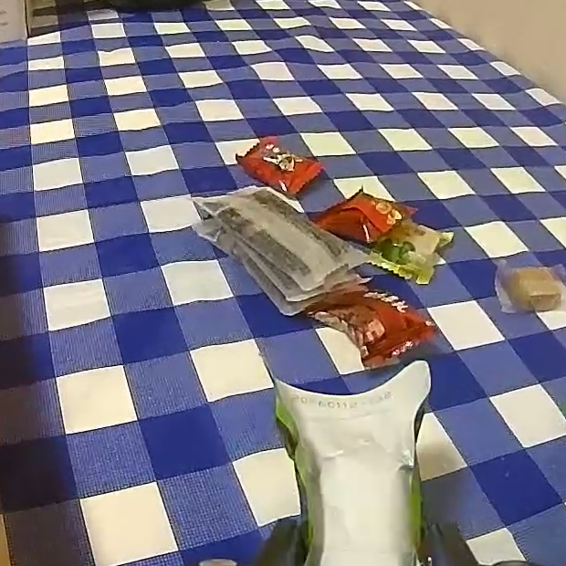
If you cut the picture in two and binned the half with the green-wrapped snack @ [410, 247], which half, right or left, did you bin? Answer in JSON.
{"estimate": "right"}
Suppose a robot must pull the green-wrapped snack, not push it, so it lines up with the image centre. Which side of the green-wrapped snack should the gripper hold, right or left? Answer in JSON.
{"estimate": "left"}
